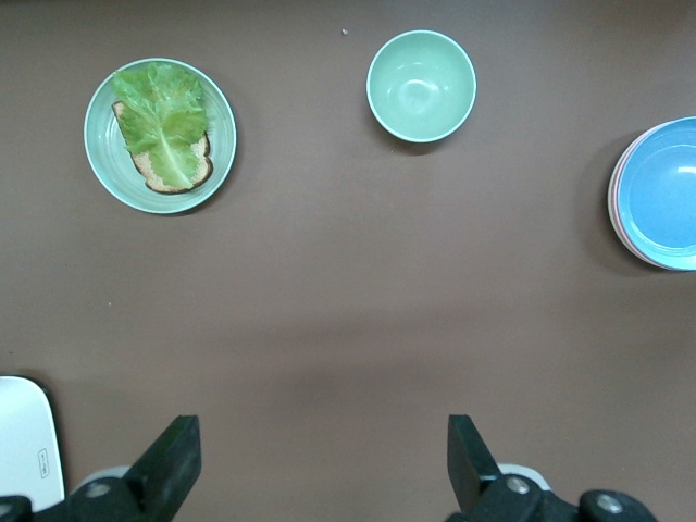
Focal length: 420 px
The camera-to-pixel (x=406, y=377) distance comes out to 595 millimeters.
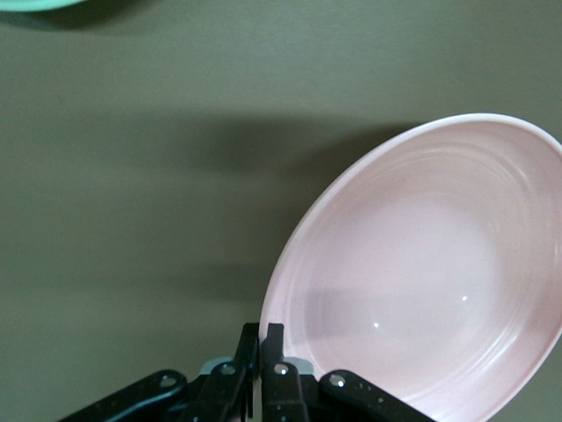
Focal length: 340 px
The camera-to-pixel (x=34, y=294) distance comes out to 232 millimeters.
